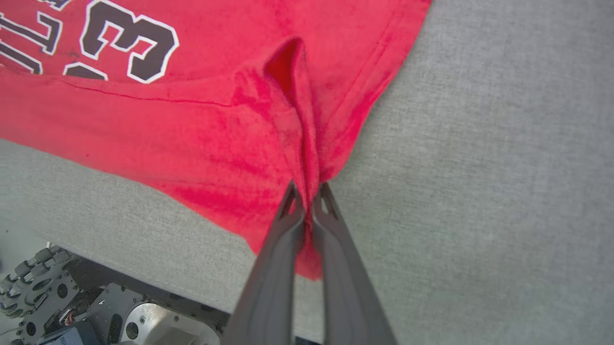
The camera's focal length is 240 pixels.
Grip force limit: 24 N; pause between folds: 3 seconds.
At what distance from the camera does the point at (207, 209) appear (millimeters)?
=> 147 mm.
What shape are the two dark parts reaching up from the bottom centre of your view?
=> They are long and narrow, tapering towards their tips.
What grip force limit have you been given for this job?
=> The grip force limit is 24 N.
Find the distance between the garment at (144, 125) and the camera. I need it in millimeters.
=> 151 mm.
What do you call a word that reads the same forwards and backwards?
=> A palindrome
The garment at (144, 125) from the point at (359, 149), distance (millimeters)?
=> 139 mm.
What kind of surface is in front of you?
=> It is a plain, flat grey surface.
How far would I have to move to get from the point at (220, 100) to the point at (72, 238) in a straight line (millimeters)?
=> 161 mm.
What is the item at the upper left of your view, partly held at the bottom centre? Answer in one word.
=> Shirt
